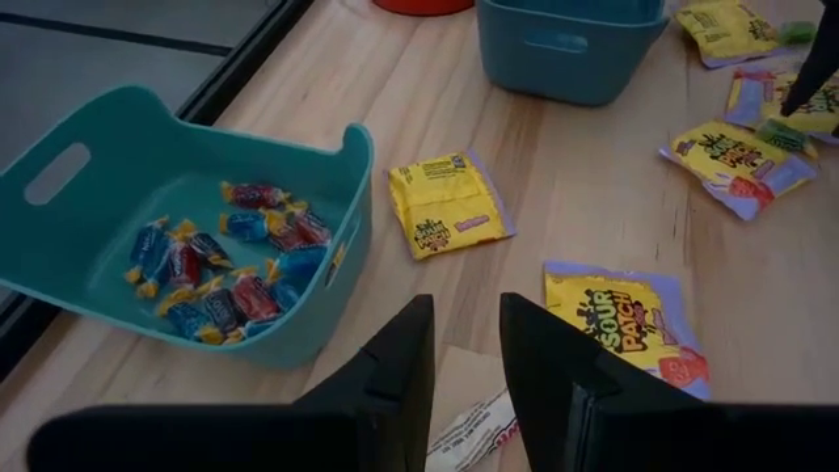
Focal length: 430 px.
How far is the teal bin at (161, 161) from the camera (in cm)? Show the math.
Physical span ~ 14.3 cm
Opposite edges: (163, 338), (199, 126)
Span in the image = sqrt((199 - 163)**2 + (338 - 126)**2) = 215 px
Distance = focal length * physical span / span in the image = 430 * 14.3 / 215 = 28.6 cm
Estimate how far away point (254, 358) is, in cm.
20.4
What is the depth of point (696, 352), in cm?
22.4
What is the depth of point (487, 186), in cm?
30.6
